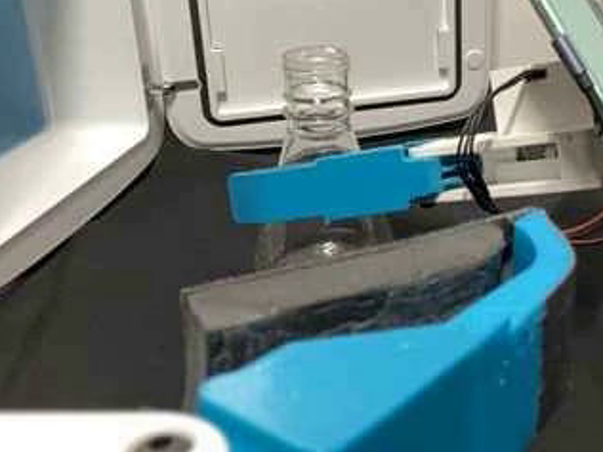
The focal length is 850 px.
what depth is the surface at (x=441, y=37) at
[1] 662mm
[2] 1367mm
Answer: 1
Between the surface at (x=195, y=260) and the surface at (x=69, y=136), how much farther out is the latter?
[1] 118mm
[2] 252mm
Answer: 1
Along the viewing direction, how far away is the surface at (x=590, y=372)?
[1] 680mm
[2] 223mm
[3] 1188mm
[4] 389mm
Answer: 4
